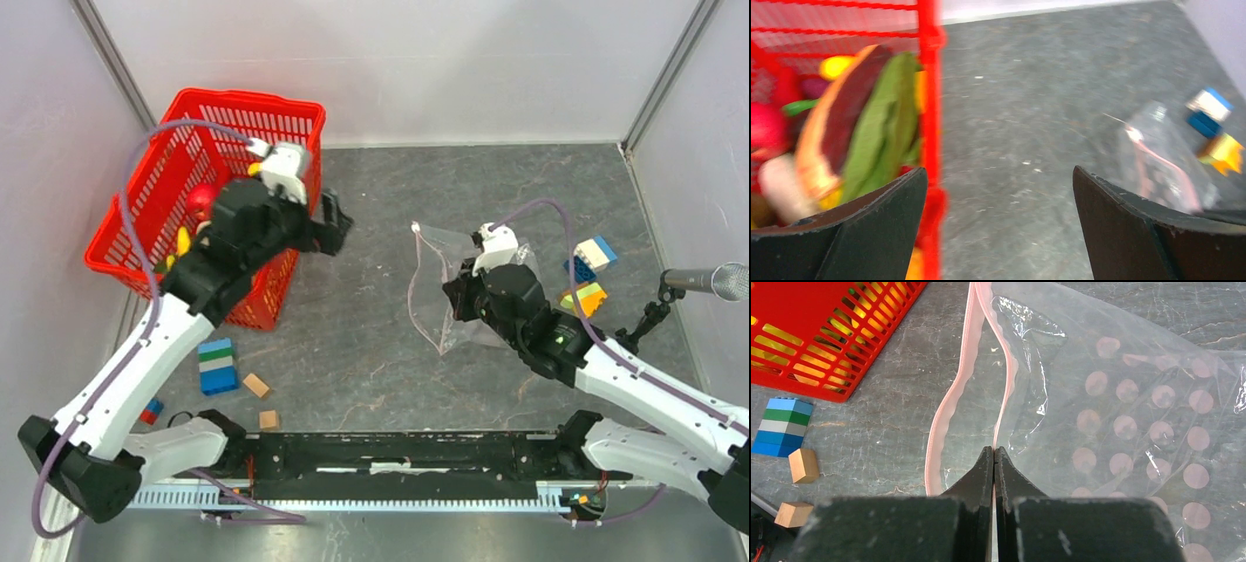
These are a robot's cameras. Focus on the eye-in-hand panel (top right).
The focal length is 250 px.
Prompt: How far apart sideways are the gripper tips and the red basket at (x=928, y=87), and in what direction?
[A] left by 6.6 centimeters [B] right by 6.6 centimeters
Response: A

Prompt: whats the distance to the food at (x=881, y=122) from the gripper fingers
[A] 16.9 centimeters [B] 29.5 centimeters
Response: A

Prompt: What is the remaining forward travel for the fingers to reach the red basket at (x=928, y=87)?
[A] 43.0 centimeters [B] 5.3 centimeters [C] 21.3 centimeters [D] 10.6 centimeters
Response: D

